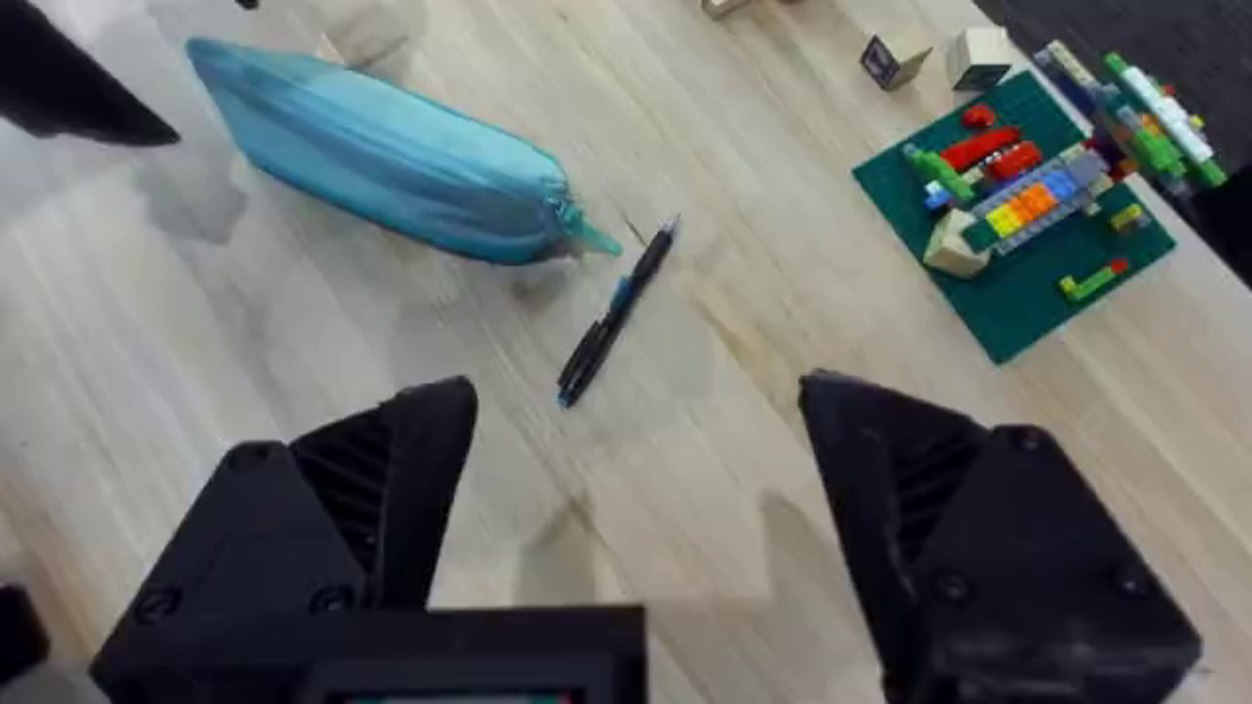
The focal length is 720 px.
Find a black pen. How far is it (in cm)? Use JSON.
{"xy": [617, 315], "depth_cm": 45.0}
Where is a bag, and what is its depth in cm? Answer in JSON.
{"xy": [382, 153], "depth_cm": 38.6}
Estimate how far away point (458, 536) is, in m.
0.417
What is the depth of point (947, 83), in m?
0.511
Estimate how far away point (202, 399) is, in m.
0.431
